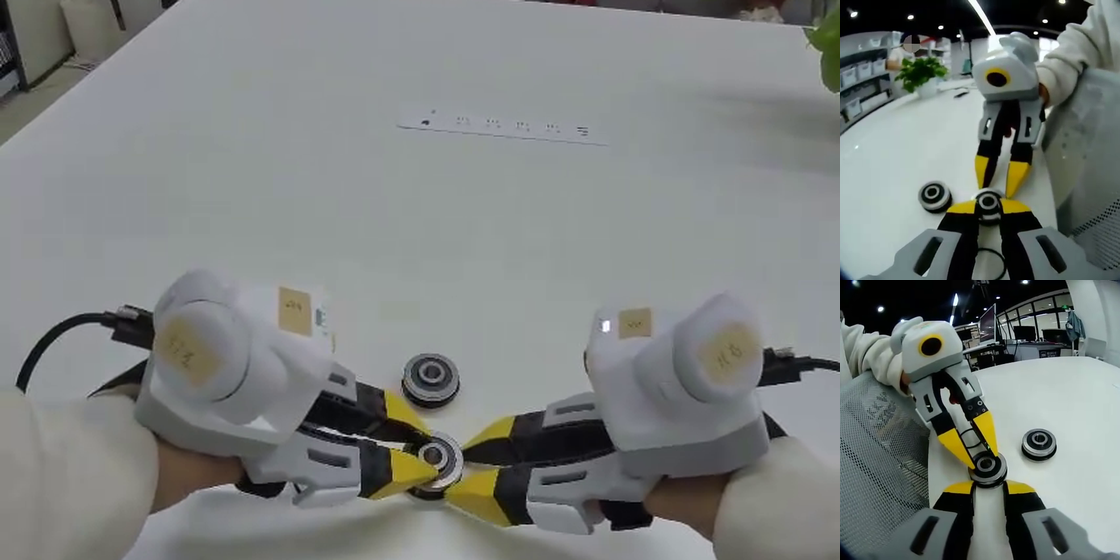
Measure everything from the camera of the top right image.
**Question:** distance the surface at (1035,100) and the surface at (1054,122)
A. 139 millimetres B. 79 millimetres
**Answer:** A.

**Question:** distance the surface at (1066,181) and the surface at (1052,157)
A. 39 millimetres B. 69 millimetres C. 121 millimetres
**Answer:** B.

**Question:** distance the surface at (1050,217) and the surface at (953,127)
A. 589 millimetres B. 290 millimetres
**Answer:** B.

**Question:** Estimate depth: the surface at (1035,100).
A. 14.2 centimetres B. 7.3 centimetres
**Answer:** A.

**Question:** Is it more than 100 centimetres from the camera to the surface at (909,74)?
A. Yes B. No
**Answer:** B.

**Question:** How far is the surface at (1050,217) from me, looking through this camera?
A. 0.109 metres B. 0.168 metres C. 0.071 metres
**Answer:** A.

